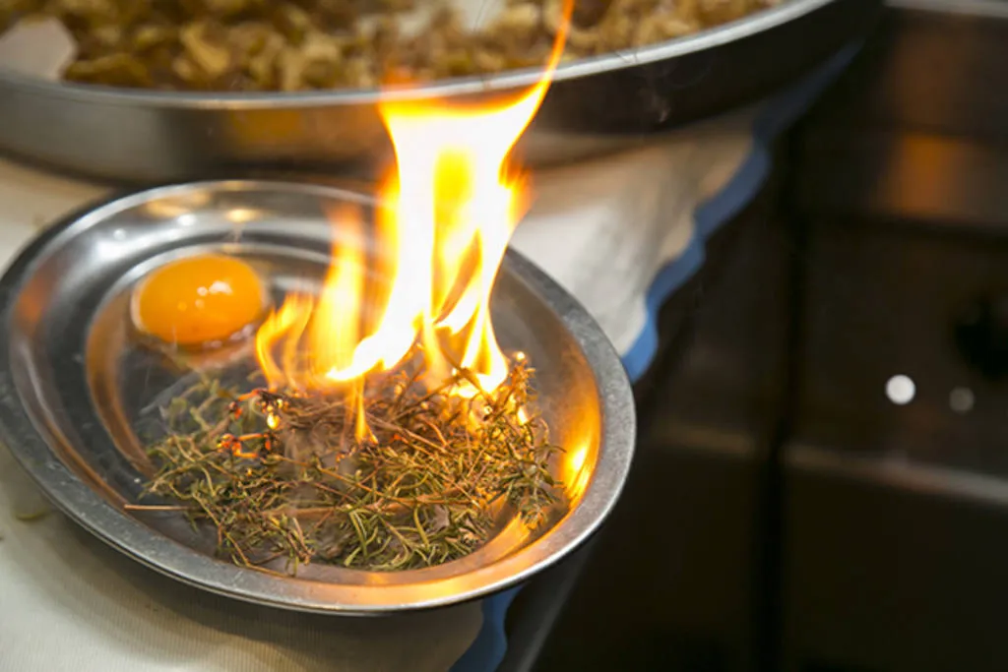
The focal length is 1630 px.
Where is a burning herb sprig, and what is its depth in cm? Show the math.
Position in the image: (354, 480)
Edges: (156, 474), (545, 465)
Size in pixels = √((545 − 156)² + (474 − 465)²) = 389 px
Actual size ≈ 11.0 cm
Distance from the camera = focal length × actual size ÷ size in pixels = 1630 × 11.0 ÷ 389 = 46.1 cm
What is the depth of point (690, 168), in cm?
61.5
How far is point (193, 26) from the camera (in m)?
0.631
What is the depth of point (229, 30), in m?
0.637
